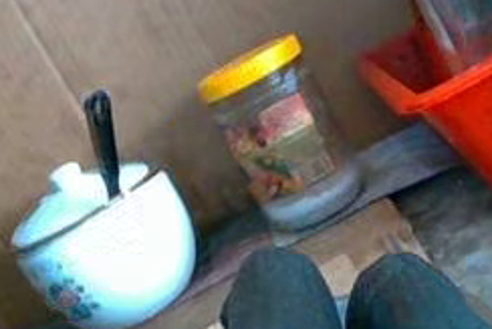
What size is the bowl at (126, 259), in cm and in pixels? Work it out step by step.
Actual span ≈ 10.2 cm
Edge pixels: (49, 305), (190, 222)
Span in pixels = √((190 − 49)² + (305 − 222)²) = 164 px
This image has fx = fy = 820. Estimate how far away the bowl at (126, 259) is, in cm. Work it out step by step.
Depth = focal length × actual span ÷ span in pixels = 820 × 10.2 ÷ 164 = 51.0 cm
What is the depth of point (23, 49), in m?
0.575
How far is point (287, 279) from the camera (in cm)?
9.4
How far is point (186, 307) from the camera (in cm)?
51.0
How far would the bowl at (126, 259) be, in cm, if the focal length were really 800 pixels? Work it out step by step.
Depth = focal length × actual span ÷ span in pixels = 800 × 10.2 ÷ 164 = 49.8 cm
